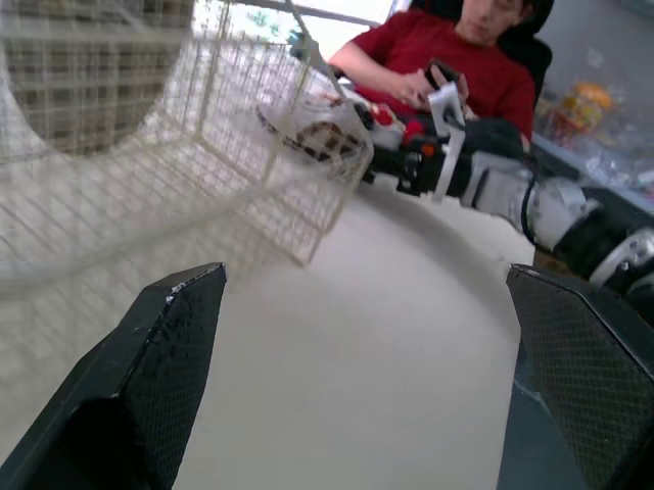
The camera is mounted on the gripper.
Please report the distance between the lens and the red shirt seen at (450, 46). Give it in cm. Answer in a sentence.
Seen from the camera, the red shirt seen at (450, 46) lies at a depth of 117 cm.
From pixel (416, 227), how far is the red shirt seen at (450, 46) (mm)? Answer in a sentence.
distance from pixel (416, 227) to the red shirt seen at (450, 46) is roughly 974 mm
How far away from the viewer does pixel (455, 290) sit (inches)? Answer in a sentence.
The estimated depth of pixel (455, 290) from the camera is 14 in.
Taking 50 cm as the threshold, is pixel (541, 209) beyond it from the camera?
No
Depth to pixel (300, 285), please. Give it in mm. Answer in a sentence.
Looking through the camera, pixel (300, 285) is about 293 mm away.
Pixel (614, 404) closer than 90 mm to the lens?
Yes
